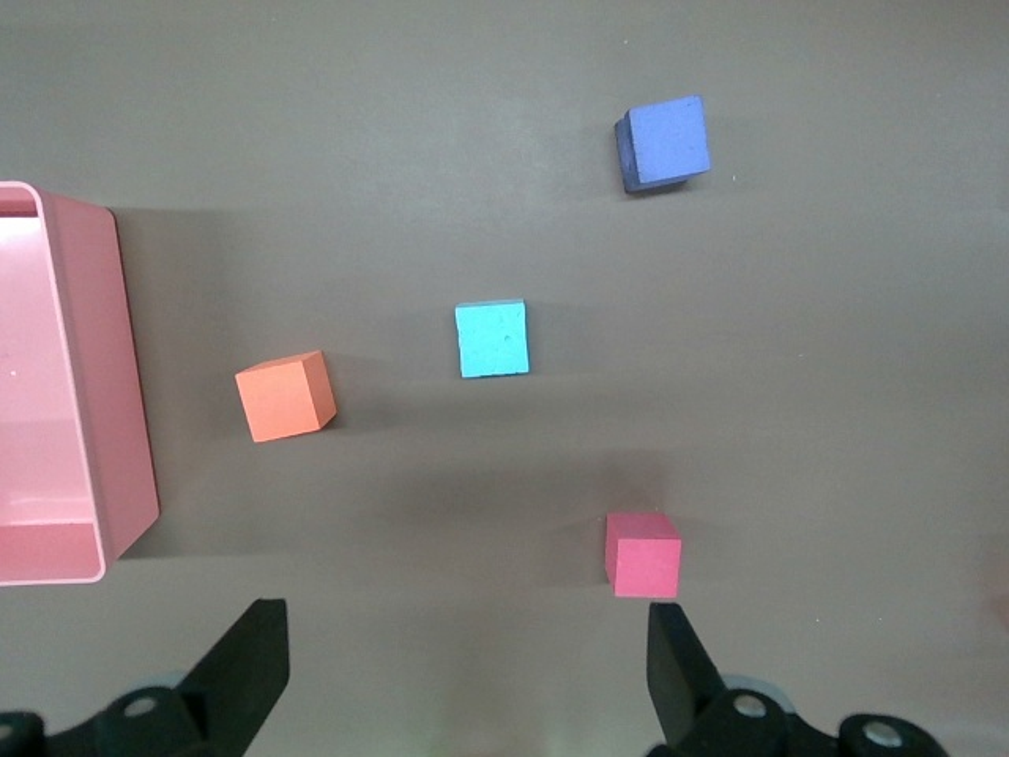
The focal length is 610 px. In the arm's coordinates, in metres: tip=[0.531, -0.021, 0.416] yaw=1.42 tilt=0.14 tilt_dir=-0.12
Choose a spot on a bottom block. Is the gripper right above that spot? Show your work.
Bottom block: pixel (642, 540)
Going straight down, the gripper lands at: (494, 362)
Offset right in the picture ≈ 0.130 m
Offset up in the picture ≈ -0.166 m
Picture right, in the arm's axes = (cos(yaw), sin(yaw)) = (cos(1.42), sin(1.42)) = (0.150, 0.989)
Picture up, in the arm's axes = (-sin(yaw), cos(yaw)) = (-0.989, 0.150)
Move = offset right × picture right + offset up × picture up = 0.130 × (0.150, 0.989) + (-0.166) × (-0.989, 0.150) = (0.184, 0.104) m
Goal = tip + move = (0.531, -0.021) + (0.184, 0.104) = (0.715, 0.083) m
Length of the move = √(0.184² + 0.104²) = 0.211 m
Lined up (within 0.02 m)? 0.211 ≥ 0.02, so no
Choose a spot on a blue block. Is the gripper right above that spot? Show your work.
Blue block: pixel (492, 327)
Going straight down, the gripper lands at: (494, 362)
Offset right in the picture ≈ -0.002 m
Offset up in the picture ≈ 0.030 m
Picture right, in the arm's axes = (cos(yaw), sin(yaw)) = (cos(1.42), sin(1.42)) = (0.150, 0.989)
Picture up, in the arm's axes = (-sin(yaw), cos(yaw)) = (-0.989, 0.150)
Move = offset right × picture right + offset up × picture up = -0.002 × (0.150, 0.989) + 0.030 × (-0.989, 0.150) = (-0.030, 0.003) m
Goal = tip + move = (0.531, -0.021) + (-0.030, 0.003) = (0.501, -0.018) m
Length of the move = √((-0.030)² + 0.003²) = 0.030 m
Lined up (within 0.02 m)? 0.030 ≥ 0.02, so no
